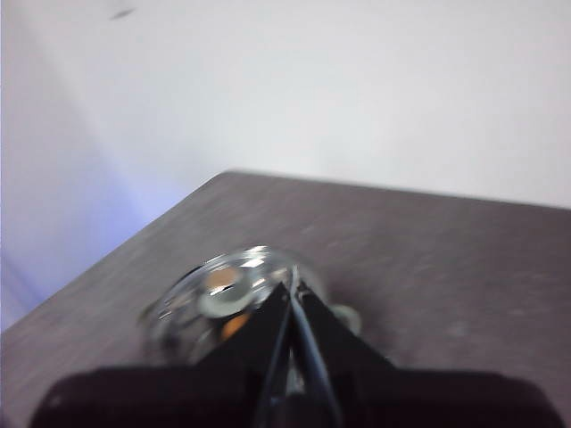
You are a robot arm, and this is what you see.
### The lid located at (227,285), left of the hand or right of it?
left

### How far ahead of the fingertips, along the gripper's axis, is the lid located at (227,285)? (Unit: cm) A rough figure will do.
29

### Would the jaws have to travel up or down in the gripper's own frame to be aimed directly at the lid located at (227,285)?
down

